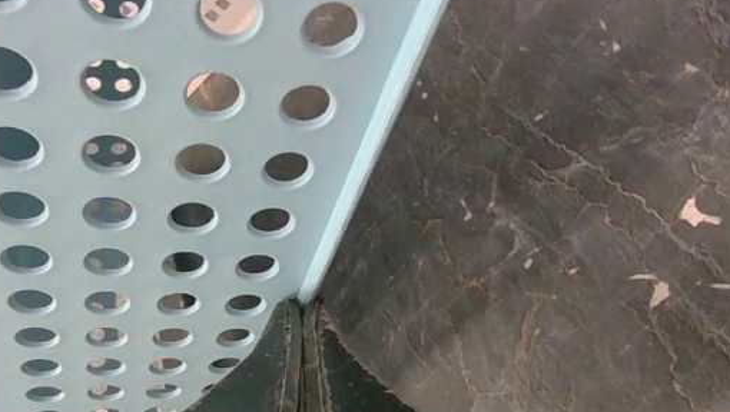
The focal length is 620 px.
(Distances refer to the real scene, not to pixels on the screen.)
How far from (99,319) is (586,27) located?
0.19 metres

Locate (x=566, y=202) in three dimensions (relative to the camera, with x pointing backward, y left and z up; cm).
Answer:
(-21.3, -6.6, 0.1)

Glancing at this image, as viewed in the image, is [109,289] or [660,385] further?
[660,385]

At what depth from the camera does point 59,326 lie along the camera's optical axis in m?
0.14

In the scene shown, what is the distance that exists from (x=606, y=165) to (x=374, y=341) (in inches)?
4.23

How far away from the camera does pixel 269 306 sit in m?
0.15

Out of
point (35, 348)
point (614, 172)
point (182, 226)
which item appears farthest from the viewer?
point (614, 172)

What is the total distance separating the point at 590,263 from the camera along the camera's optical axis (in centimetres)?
20.2

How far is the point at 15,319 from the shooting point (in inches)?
5.26

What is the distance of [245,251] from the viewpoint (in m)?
0.13

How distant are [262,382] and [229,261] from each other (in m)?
0.04

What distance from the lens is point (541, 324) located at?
0.677ft

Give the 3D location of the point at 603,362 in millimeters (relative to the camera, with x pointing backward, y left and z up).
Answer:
(-190, -71, -47)

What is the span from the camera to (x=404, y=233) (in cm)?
25.4

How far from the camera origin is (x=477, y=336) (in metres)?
0.22

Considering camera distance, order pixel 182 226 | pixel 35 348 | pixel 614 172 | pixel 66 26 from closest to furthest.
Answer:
pixel 66 26 → pixel 182 226 → pixel 35 348 → pixel 614 172

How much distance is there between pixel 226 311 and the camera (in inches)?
5.76

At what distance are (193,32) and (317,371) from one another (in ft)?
0.18

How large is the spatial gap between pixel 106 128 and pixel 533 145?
0.540 feet

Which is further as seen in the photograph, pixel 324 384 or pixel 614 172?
pixel 614 172

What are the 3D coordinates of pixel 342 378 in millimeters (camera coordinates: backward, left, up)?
(-93, 3, -26)

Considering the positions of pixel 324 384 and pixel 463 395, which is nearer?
pixel 324 384

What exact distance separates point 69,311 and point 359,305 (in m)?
0.14
